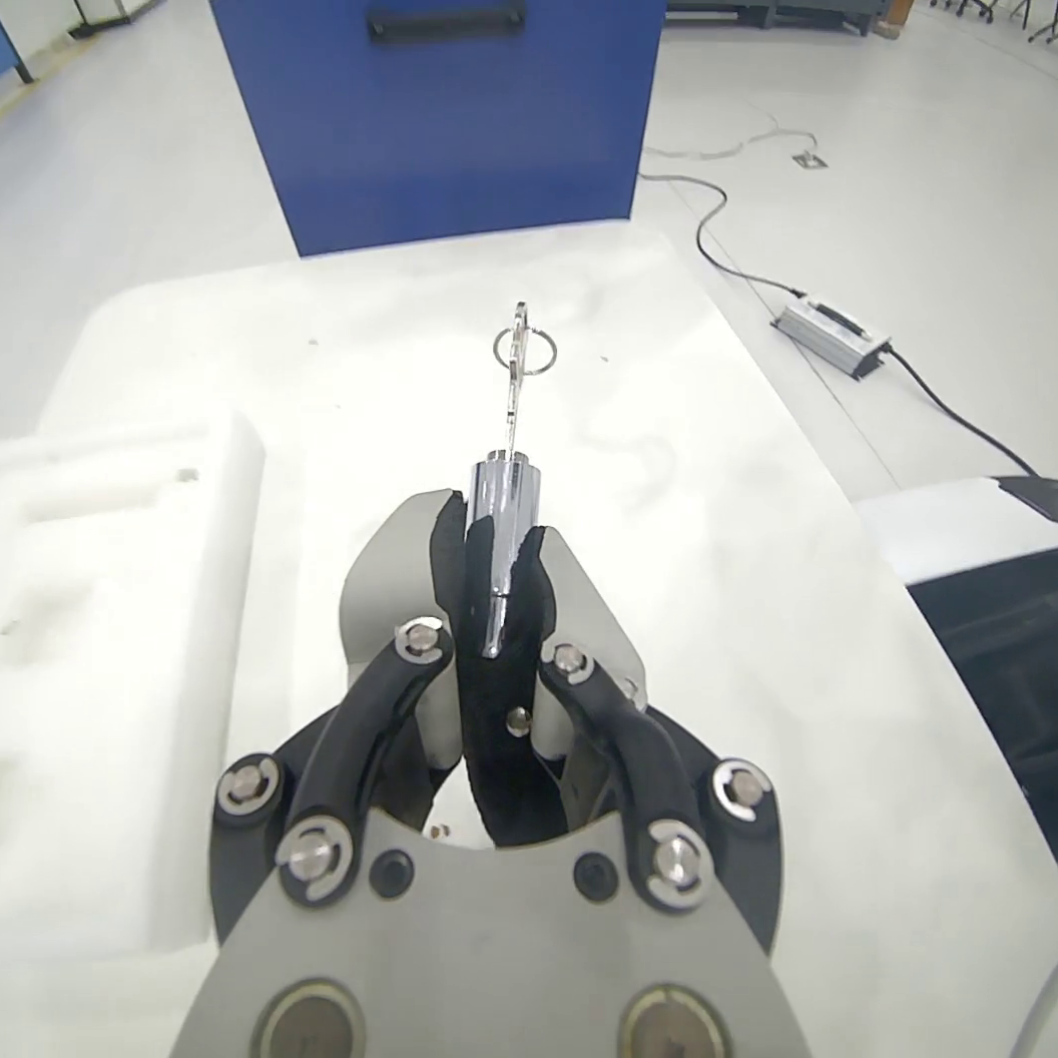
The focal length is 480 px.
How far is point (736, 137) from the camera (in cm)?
202.9
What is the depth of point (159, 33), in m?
3.648
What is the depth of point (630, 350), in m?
0.399
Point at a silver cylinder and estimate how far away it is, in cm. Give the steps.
Location: (505, 483)
Opposite edges: (487, 657), (509, 455)
Apparent span = √((509 − 487)² + (657 − 455)²) = 203 px
Real span ≈ 5.1 cm
Distance from the camera = focal length × real span / apparent span = 480 × 5.1 / 203 = 12.1 cm
